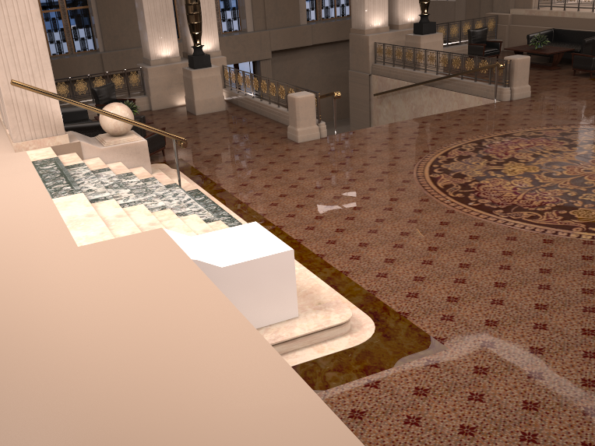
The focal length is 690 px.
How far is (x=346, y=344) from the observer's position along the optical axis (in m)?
5.94

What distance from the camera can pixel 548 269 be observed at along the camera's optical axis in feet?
23.2

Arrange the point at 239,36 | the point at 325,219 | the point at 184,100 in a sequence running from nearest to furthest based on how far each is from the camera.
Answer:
1. the point at 325,219
2. the point at 184,100
3. the point at 239,36

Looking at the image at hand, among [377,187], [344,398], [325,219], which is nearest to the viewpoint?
[344,398]

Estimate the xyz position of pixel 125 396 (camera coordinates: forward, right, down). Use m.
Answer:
(3.73, -0.96, 0.97)

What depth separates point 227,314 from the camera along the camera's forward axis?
456 cm

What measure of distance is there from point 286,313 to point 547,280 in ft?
8.73

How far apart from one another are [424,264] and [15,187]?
4.63m

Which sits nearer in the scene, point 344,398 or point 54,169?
point 344,398

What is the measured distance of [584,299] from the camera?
6459 millimetres

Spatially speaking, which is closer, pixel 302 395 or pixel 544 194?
pixel 302 395

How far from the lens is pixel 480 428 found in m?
4.80

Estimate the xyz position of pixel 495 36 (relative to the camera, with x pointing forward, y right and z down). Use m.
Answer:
(20.51, 5.66, -5.33)

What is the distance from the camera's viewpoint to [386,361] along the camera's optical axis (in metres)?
5.66

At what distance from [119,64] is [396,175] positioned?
1440cm

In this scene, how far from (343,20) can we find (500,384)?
71.0 ft

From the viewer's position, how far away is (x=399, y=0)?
61.1 ft

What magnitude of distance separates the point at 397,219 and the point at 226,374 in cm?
514

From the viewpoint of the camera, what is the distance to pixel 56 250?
5.83 metres

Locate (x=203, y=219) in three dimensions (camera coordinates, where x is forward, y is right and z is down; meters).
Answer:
(8.22, -1.13, -0.04)

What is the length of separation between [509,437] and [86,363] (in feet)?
9.45

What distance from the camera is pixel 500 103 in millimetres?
14179

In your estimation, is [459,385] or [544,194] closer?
[459,385]
